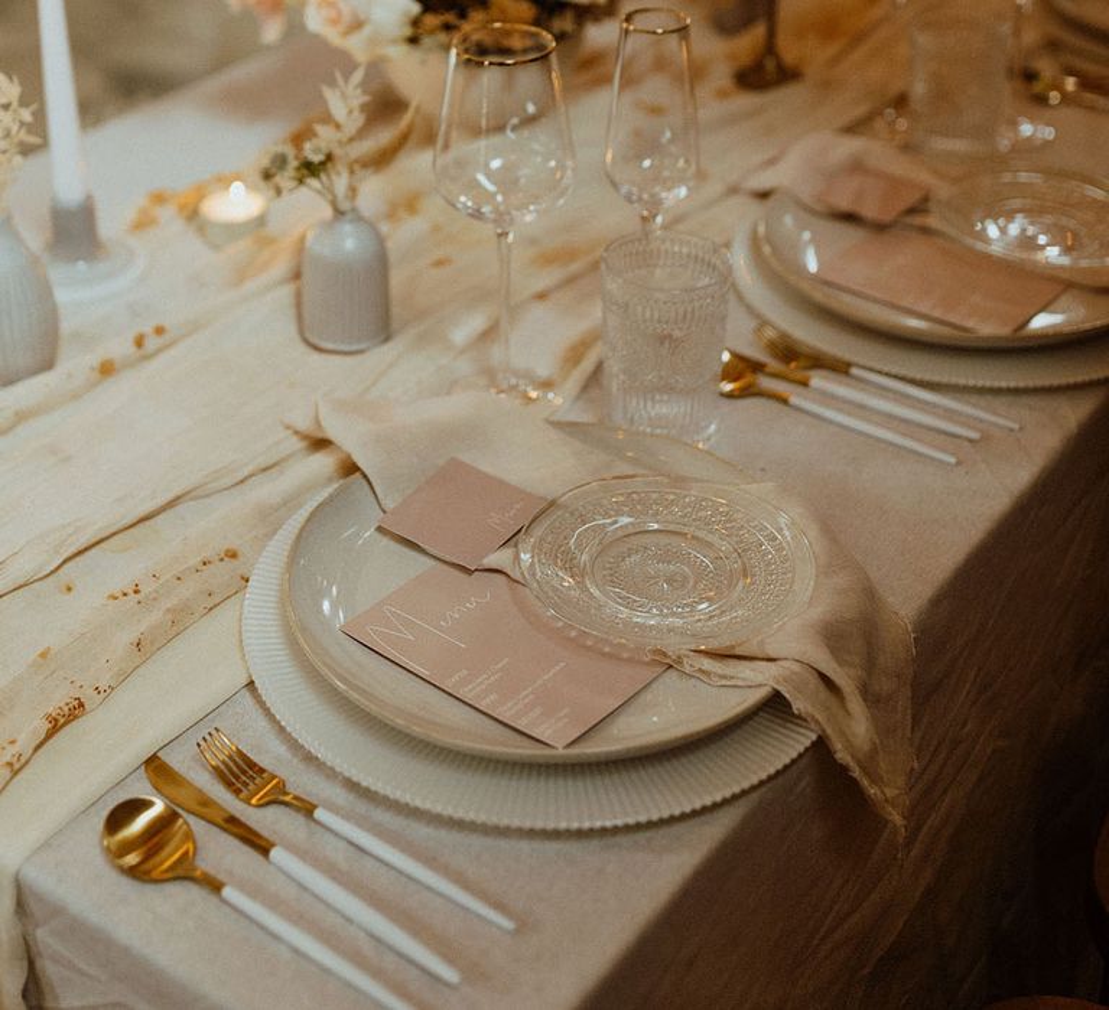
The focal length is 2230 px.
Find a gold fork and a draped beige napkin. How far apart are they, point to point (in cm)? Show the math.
Gold fork: pixel (367, 841), depth ≈ 112.2 cm
Draped beige napkin: pixel (793, 657), depth ≈ 117.6 cm
Gap across the image ≈ 23.8 cm
Depth gap = 117.6 − 112.2 = 5.4 cm
Straight-line distance = √(gap across the image² + depth gap²) = √(23.8² + 5.4²) = 24.4 cm
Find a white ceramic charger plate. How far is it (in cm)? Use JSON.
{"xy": [485, 776], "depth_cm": 114.8}
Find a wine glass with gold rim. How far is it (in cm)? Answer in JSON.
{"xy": [504, 153], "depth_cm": 149.5}
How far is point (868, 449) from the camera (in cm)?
146.0
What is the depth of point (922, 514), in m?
1.39
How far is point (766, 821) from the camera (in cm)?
116.9
